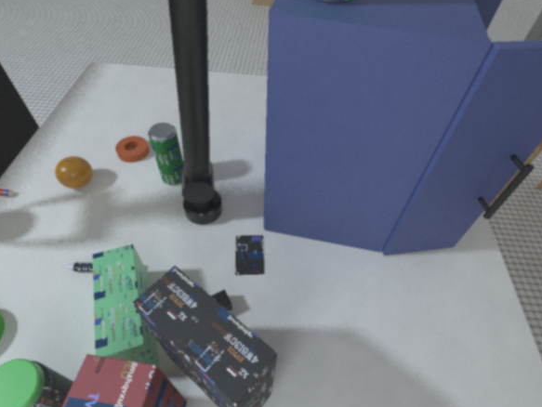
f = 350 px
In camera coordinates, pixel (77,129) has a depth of 34.0 inches.
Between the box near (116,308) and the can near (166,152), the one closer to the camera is the box.
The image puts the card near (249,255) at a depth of 25.9 inches.
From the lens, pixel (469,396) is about 20.4 inches away.
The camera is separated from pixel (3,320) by 22.3 inches.
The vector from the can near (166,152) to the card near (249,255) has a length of 10.1 inches.
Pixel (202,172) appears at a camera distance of 23.8 inches.
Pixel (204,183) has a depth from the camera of 24.1 inches.
